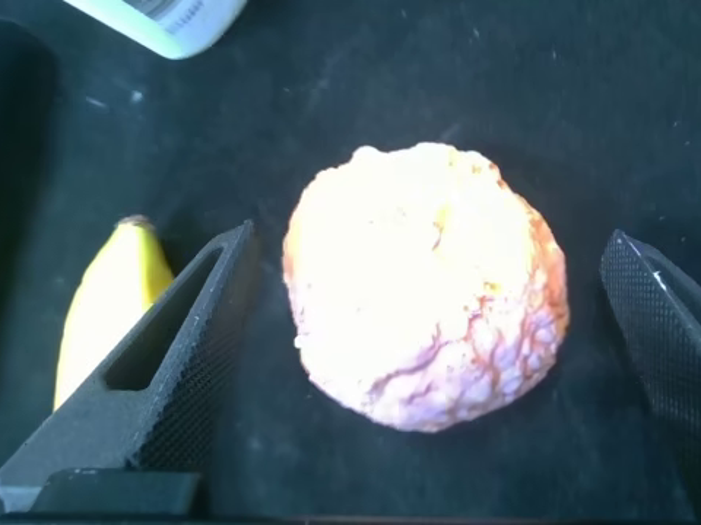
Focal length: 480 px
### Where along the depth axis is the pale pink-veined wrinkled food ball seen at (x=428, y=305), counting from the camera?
3.8 inches

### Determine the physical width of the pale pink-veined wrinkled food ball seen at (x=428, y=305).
2.6 inches

